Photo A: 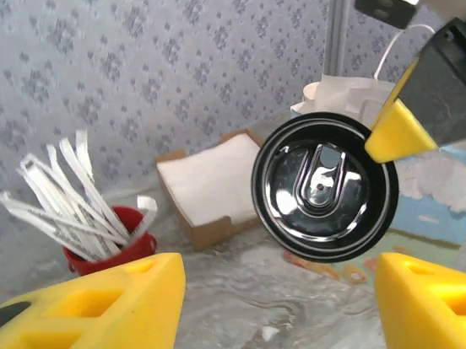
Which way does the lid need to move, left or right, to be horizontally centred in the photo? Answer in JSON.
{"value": "left"}

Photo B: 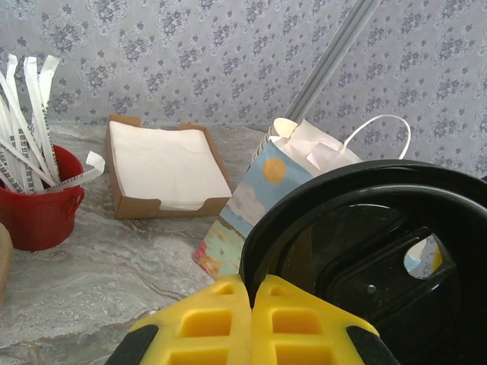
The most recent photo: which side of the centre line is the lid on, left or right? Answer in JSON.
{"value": "right"}

